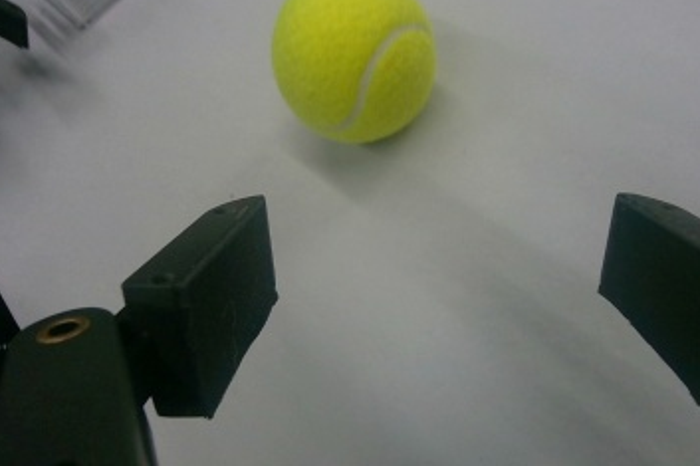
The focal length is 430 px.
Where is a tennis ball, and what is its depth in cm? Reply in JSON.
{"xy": [353, 64], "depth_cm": 14.7}
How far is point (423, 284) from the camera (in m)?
0.16
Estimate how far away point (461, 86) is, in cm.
19.6
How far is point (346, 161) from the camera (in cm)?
19.6
